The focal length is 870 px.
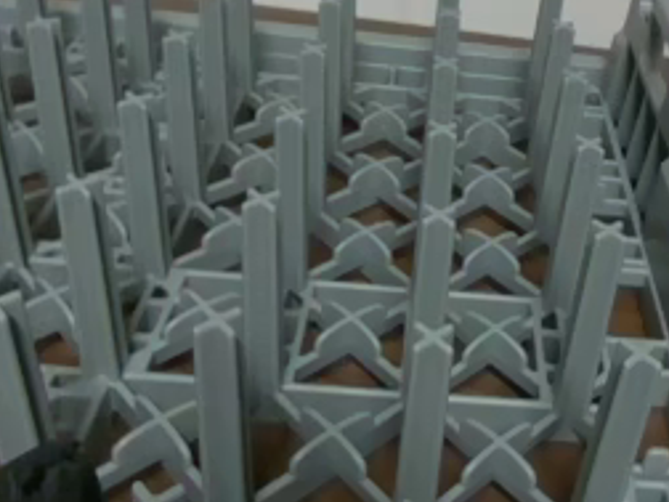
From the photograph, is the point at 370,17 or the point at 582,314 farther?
the point at 370,17

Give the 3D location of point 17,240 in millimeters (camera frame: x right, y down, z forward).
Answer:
(-121, -5, 365)

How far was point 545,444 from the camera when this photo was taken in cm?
30.8

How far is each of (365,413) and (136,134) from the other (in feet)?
0.432

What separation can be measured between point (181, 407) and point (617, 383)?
0.150 m

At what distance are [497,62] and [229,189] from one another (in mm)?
179

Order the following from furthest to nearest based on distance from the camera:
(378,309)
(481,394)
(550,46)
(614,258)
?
(550,46) > (378,309) > (481,394) > (614,258)

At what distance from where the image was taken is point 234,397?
23.6cm

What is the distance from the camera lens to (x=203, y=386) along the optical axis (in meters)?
0.236

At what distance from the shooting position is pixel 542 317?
0.347m

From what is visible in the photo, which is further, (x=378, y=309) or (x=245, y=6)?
(x=245, y=6)

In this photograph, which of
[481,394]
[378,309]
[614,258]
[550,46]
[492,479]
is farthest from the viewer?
[550,46]

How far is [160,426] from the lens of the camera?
0.297 meters

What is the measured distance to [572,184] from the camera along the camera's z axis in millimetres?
309

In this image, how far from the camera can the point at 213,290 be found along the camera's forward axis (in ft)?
1.182

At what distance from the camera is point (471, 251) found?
36.8 centimetres

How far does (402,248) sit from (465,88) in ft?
0.483

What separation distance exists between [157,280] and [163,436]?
81 millimetres

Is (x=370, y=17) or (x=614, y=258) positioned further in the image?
(x=370, y=17)

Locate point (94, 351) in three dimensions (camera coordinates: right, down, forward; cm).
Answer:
(-7.8, 3.3, 31.3)

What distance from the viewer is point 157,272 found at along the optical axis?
14.24 inches

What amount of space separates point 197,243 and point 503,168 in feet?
0.482

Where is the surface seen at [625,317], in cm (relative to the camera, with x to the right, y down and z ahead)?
(12.5, 2.9, 35.9)
